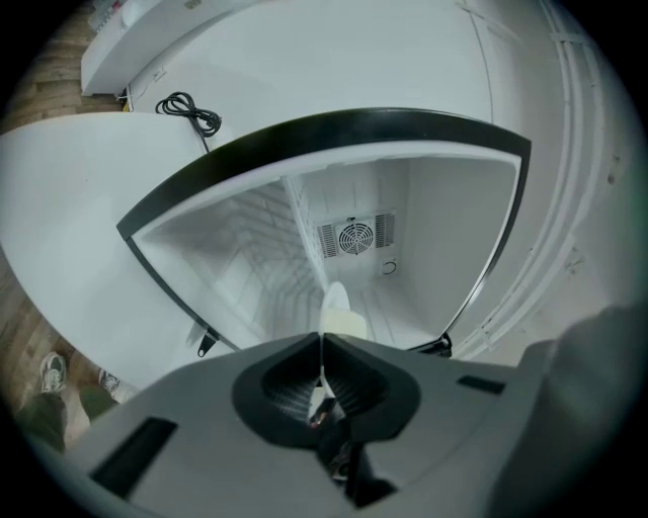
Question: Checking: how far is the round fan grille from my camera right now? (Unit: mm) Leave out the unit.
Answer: 337

